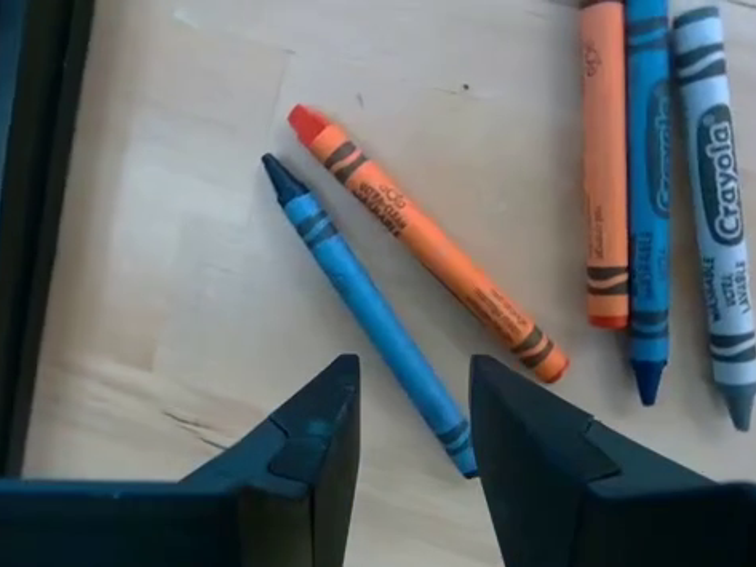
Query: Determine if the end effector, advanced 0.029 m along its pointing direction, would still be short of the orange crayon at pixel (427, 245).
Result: no
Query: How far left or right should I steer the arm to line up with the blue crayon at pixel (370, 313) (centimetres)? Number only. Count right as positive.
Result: -1.1
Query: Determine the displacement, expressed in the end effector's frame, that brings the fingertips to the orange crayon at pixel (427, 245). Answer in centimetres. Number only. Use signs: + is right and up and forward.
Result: 0.2, 2.5, 1.6
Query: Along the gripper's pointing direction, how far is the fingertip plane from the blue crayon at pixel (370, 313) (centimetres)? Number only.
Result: 1.5
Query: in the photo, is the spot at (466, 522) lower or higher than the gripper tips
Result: lower
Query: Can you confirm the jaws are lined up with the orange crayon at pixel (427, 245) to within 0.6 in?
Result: no
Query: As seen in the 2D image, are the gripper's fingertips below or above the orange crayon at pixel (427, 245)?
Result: below
